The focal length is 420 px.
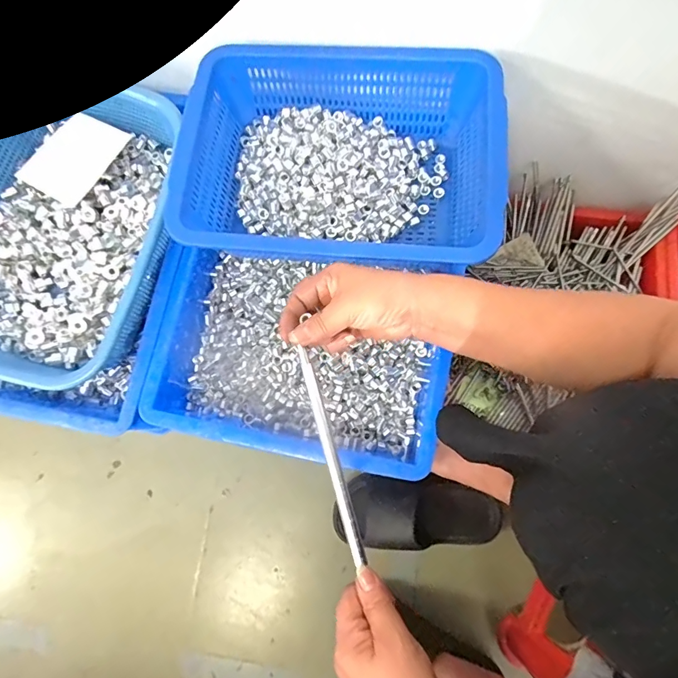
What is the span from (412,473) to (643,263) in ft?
1.658

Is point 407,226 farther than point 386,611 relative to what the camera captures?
Yes

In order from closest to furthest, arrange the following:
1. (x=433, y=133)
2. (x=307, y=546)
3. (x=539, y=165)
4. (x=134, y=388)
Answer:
(x=134, y=388), (x=433, y=133), (x=539, y=165), (x=307, y=546)

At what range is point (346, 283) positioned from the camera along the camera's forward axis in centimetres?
35.8

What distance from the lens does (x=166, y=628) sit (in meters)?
0.689

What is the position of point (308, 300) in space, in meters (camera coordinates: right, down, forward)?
(-0.028, -0.034, 0.379)

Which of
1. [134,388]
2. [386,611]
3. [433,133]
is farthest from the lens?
[433,133]

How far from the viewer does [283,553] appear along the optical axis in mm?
699

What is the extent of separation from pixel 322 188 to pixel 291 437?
27.9 centimetres

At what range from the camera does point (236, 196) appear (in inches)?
19.26

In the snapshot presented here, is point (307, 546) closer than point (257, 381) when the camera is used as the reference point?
No

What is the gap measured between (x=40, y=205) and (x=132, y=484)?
1.569 ft

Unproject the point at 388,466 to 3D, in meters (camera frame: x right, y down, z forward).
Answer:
(0.050, 0.128, 0.423)

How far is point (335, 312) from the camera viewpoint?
1.169 feet

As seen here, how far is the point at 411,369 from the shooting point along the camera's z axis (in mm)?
481

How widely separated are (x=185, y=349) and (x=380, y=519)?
36.6 cm

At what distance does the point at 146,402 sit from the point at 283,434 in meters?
0.151

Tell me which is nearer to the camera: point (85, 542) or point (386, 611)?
point (386, 611)

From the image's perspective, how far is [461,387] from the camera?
2.009 feet

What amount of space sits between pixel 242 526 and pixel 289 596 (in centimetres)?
13.1

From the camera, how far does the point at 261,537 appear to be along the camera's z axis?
2.308 ft

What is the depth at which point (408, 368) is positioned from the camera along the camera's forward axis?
0.480 meters

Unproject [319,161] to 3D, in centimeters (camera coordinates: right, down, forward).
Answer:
(-2.1, -19.2, 45.7)
